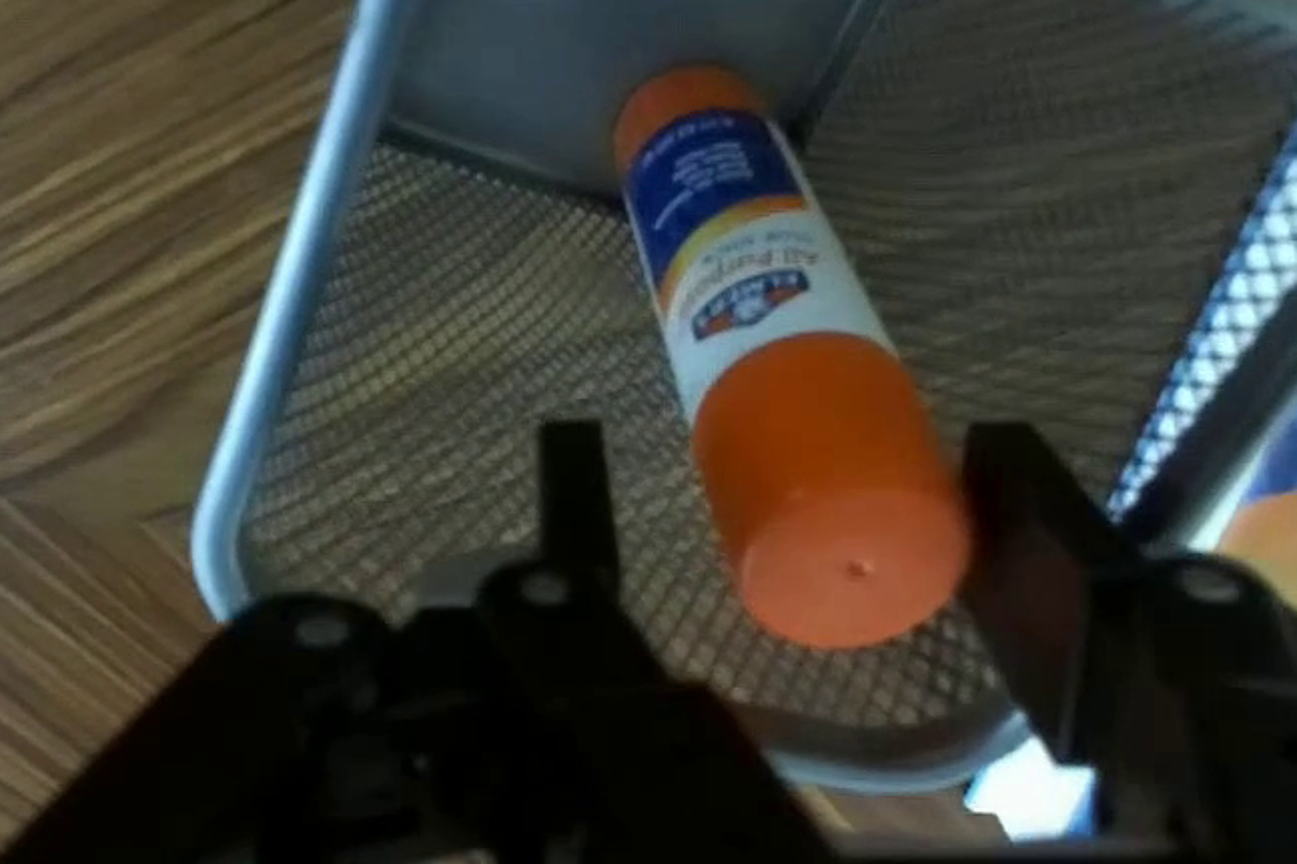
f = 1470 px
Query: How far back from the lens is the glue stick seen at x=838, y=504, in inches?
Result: roughly 6.1 inches
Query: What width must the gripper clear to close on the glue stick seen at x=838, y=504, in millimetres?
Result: roughly 25 millimetres
